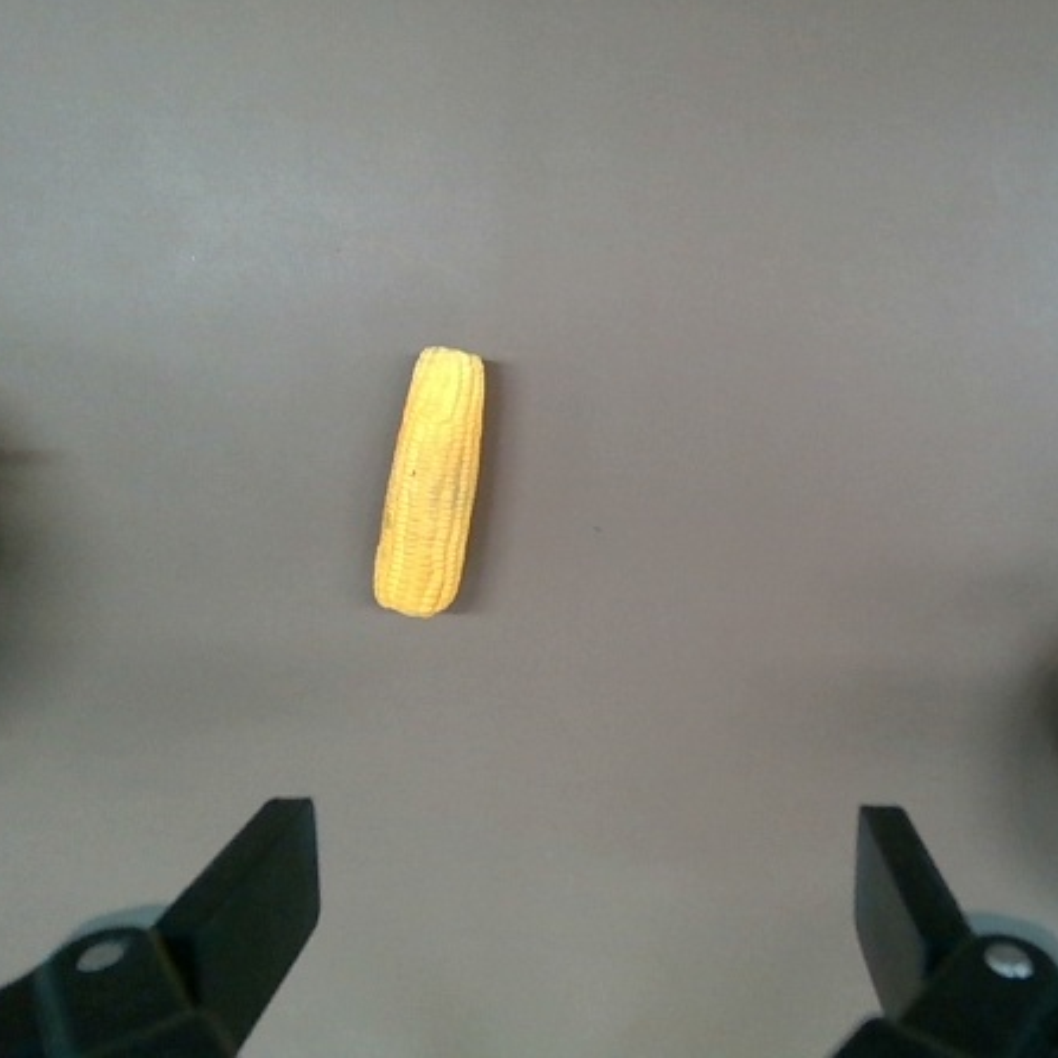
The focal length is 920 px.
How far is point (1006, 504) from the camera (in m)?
0.557
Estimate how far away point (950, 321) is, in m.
0.541
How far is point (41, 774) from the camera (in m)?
0.583
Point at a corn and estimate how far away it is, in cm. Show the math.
Position in the image: (430, 489)
Opposite edges: (409, 615), (455, 349)
Span in pixels = sqrt((455 - 409)**2 + (615 - 349)**2) = 270 px
Real span ~ 15.3 cm
Depth = focal length * real span / span in pixels = 920 * 15.3 / 270 = 52.1 cm
